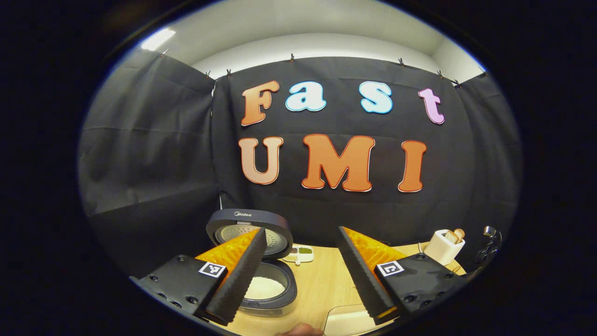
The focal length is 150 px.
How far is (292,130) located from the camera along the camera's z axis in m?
0.809

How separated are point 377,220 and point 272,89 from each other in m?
1.112

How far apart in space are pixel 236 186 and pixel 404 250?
1.205 metres

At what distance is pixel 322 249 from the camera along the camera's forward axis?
2.318 ft

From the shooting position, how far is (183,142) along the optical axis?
2.363ft

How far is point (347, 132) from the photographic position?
0.722 metres

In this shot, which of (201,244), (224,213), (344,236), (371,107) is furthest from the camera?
(201,244)

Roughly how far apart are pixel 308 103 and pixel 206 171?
2.840ft

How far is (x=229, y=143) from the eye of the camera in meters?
0.981

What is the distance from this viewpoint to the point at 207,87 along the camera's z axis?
0.896m

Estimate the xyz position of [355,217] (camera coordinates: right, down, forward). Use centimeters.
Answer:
(29.8, 28.7, 72.9)

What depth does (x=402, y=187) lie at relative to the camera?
65.1cm

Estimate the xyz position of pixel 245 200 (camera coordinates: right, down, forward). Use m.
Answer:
(-0.397, 0.244, 1.012)

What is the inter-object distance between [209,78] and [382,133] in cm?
142.4

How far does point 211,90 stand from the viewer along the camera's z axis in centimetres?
95.6

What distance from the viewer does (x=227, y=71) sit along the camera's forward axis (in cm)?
96.1

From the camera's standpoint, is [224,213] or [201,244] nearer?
[224,213]

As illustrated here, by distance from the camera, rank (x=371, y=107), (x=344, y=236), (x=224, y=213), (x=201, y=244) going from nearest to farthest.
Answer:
(x=344, y=236) < (x=224, y=213) < (x=371, y=107) < (x=201, y=244)

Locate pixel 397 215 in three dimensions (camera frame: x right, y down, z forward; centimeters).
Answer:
(53.8, 28.1, 65.9)

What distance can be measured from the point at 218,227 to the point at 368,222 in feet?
2.370

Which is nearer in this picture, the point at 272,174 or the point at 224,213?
the point at 224,213

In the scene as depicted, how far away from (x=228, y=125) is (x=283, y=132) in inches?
18.75

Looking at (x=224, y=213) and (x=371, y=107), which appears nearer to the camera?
(x=224, y=213)
